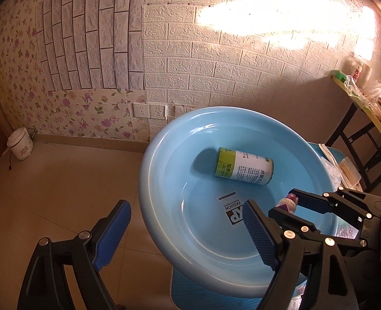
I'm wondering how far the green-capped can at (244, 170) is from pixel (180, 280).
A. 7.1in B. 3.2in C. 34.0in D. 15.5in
A
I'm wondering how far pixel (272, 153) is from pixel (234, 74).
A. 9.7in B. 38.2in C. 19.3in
C
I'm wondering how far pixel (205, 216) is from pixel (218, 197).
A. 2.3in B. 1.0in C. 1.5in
C
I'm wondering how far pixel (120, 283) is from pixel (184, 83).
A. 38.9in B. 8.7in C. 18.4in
A
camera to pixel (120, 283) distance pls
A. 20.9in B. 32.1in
A
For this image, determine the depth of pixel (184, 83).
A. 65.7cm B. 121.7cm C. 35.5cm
A
